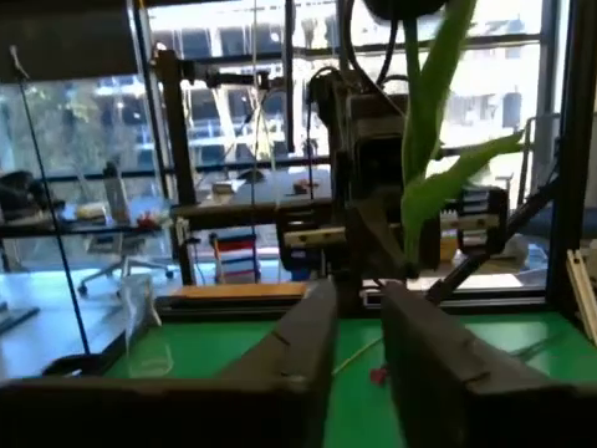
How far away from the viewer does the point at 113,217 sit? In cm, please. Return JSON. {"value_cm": 210.6}
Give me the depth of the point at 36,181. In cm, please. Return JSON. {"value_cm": 262.8}
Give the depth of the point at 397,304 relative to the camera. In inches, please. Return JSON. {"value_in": 3.4}
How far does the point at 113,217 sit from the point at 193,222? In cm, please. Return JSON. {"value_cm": 121.2}
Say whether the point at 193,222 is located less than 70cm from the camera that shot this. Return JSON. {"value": false}
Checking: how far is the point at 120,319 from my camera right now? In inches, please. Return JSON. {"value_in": 109.2}
